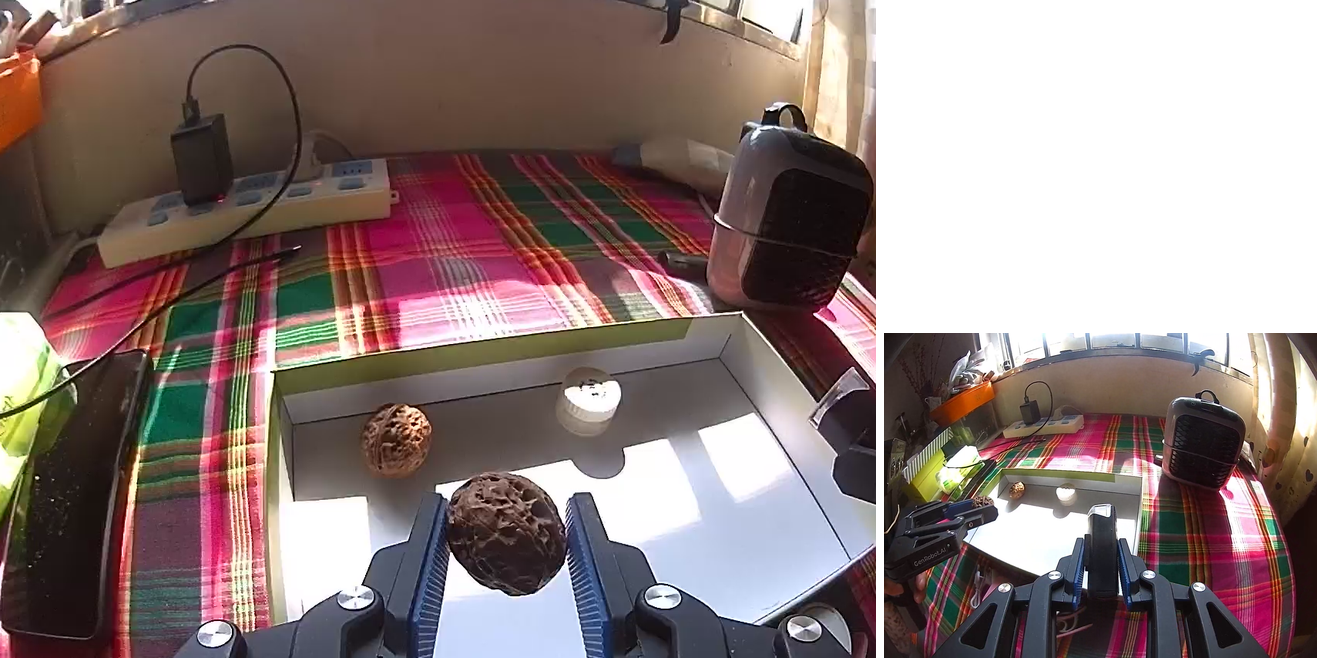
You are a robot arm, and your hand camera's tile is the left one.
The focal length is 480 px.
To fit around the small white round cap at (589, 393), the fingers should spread 26 millimeters.
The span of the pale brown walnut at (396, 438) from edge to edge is 28 millimeters.
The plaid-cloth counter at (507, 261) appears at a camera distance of 314 millimeters.
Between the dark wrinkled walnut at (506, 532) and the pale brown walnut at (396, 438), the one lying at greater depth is the pale brown walnut.
